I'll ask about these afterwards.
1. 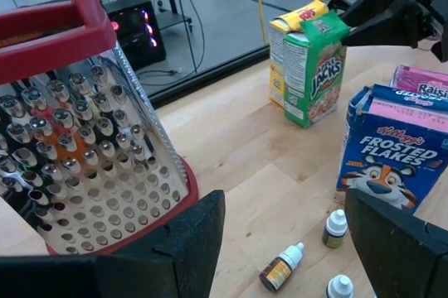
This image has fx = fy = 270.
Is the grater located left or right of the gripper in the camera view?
left
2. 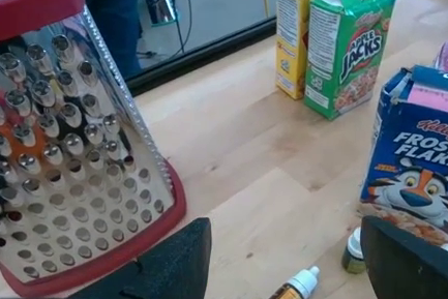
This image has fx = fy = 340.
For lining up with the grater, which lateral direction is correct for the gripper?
left
